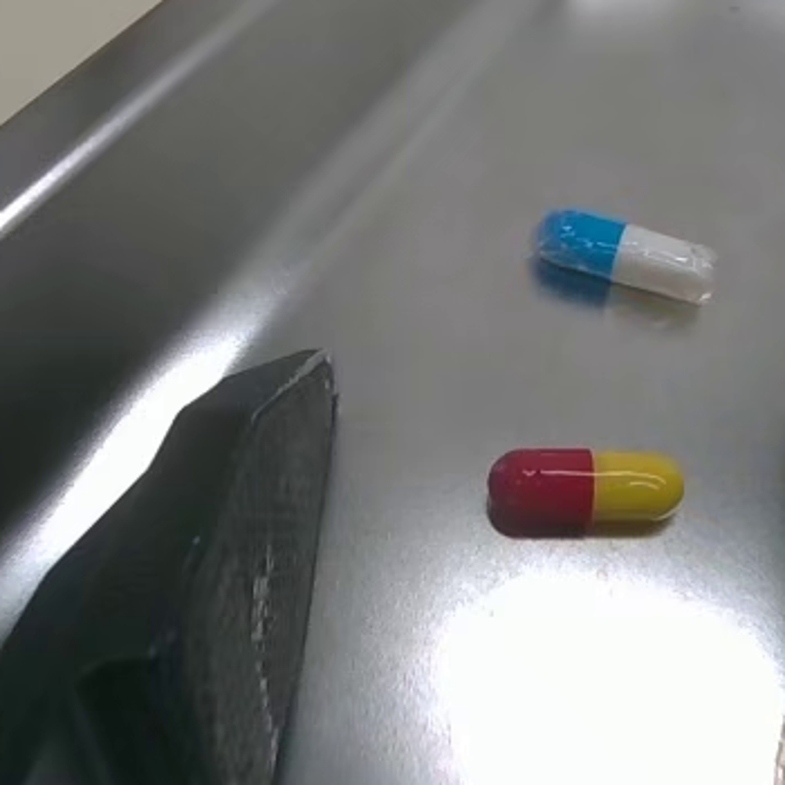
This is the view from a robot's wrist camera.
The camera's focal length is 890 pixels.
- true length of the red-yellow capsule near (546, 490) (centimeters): 2.0
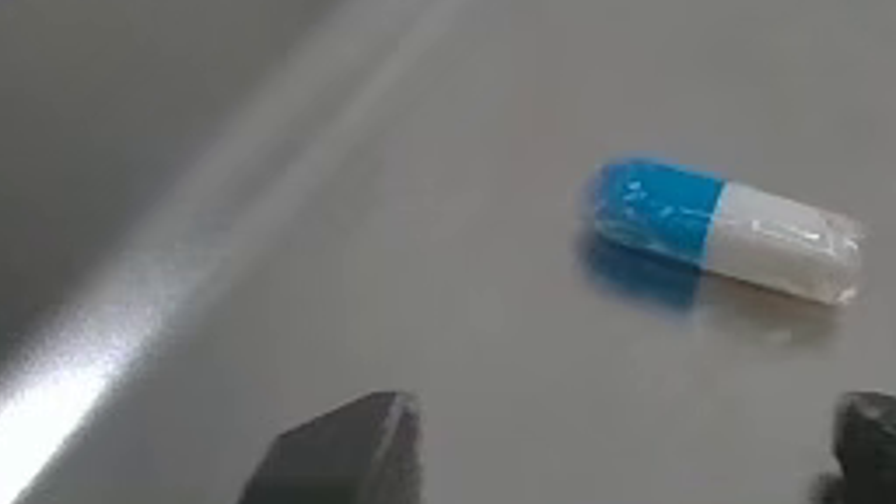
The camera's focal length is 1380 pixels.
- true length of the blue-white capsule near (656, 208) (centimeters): 2.3
